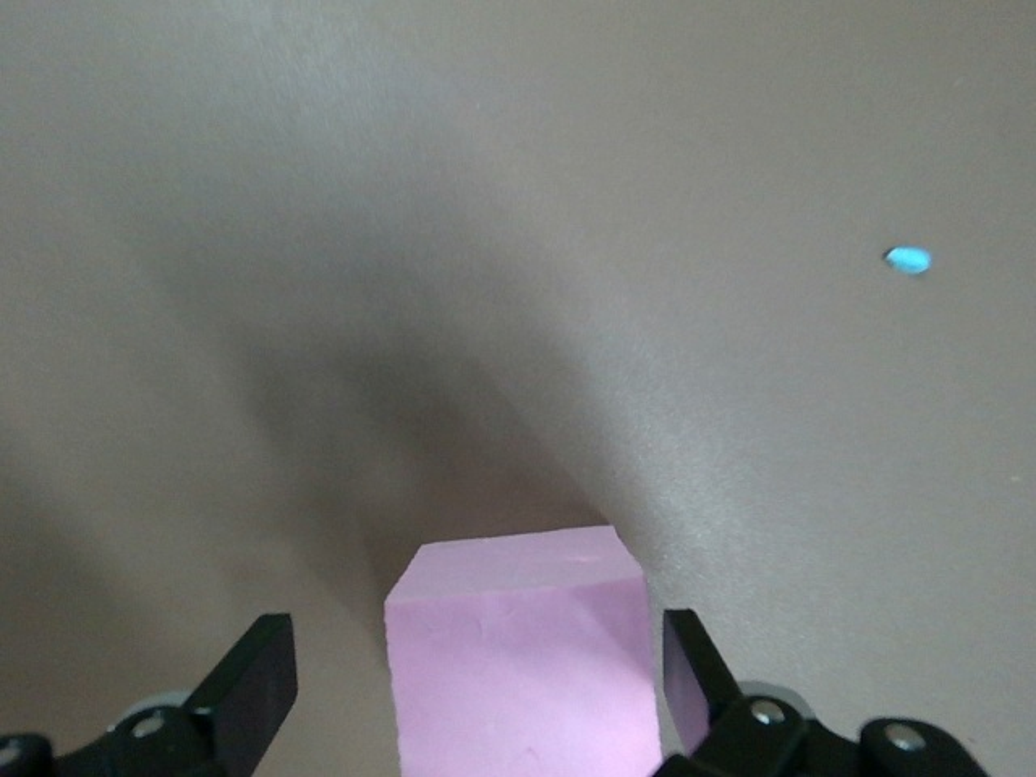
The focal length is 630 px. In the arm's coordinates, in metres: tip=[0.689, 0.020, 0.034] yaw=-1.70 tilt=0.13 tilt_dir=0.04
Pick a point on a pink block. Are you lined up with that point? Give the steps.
Pink block: at (522, 649)
Spot straight below the gripper: (480, 619)
Gap right in the picture ≈ 0.011 m
Gap up in the picture ≈ 0.001 m
Picture right, in the arm's axes = (cos(yaw), sin(yaw)) = (cos(-1.70), sin(-1.70)) = (-0.129, -0.992)
Picture up, in the arm's axes = (-sin(yaw), cos(yaw)) = (0.992, -0.129)
Move = gap right × picture right + gap up × picture up = 0.011 × (-0.129, -0.992) + 0.001 × (0.992, -0.129) = (0.000, -0.011) m
New position = tip + move = (0.689, 0.020) + (0.000, -0.011) = (0.689, 0.009) m
Distance to move = √(0.000² + (-0.011)²) = 0.011 m
Lined up (within 0.02 m)? 0.011 < 0.02, so yes
